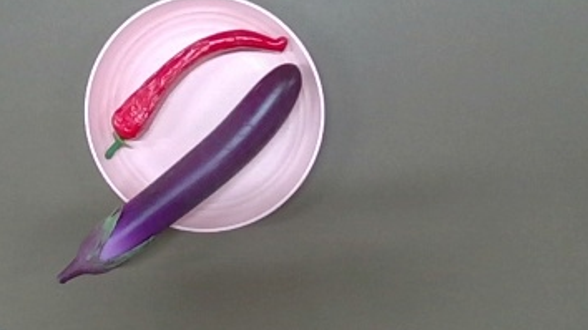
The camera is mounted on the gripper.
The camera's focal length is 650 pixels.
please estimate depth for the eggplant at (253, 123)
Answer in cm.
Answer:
Depth: 49.8 centimeters.
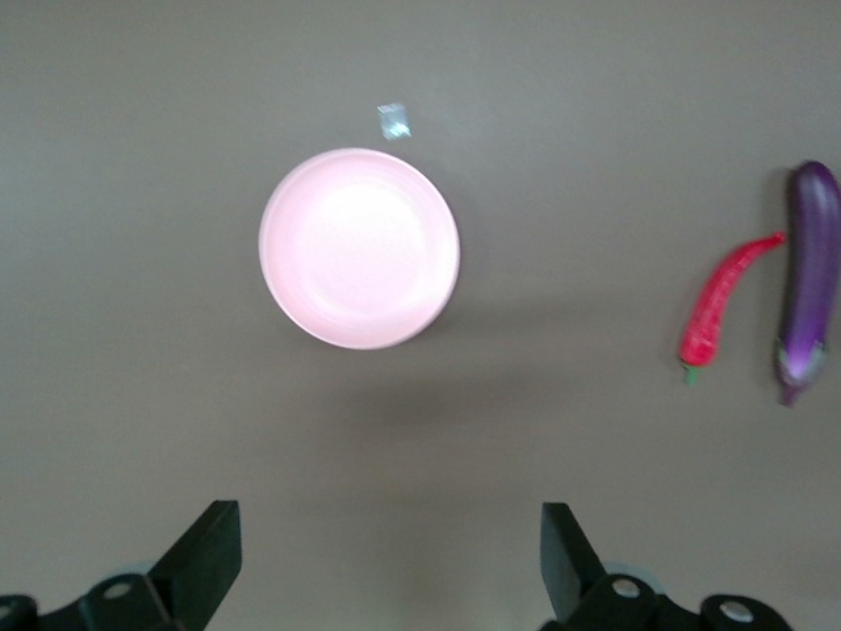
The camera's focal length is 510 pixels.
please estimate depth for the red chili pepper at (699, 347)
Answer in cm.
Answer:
Depth: 52.5 centimeters.
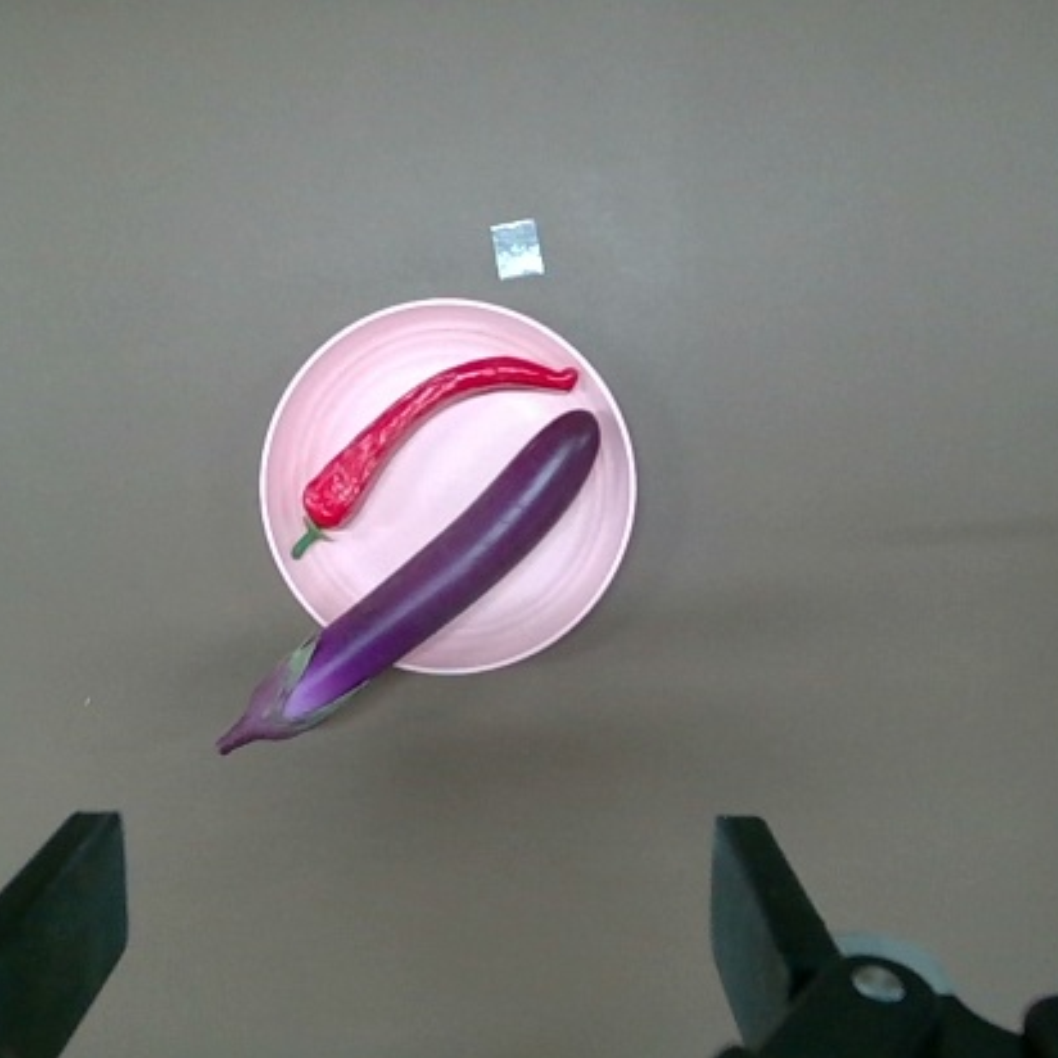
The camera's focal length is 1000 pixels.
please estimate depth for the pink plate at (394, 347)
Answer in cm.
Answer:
Depth: 53.0 centimeters.
